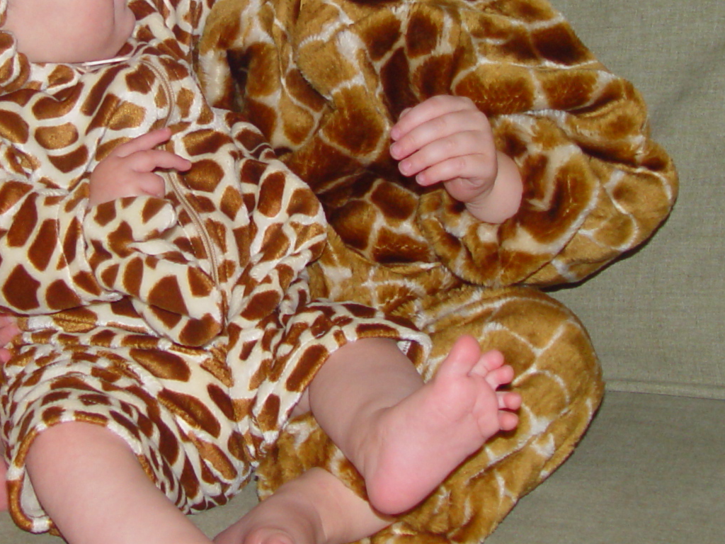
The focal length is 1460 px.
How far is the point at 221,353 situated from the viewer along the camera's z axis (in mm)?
1283

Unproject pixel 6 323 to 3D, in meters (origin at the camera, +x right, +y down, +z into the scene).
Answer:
(-0.33, 0.05, 1.33)

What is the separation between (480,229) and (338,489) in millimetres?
262

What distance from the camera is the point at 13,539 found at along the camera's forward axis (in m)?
1.20

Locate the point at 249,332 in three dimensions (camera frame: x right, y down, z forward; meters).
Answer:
(-0.10, 0.05, 1.29)

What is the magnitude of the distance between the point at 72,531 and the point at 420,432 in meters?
0.28

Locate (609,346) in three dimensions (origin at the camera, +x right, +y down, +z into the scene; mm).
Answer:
(229, 68, 1425)

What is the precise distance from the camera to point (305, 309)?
1.32 meters

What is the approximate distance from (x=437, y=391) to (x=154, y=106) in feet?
1.19

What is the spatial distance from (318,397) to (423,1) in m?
0.36

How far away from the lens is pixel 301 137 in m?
1.36

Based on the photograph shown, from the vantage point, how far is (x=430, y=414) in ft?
3.72

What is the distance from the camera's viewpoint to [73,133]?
125 centimetres

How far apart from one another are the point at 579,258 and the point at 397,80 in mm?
222

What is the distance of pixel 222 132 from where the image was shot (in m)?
1.32

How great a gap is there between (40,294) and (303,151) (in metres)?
0.29

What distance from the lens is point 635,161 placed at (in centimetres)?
130

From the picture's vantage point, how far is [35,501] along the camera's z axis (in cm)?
118
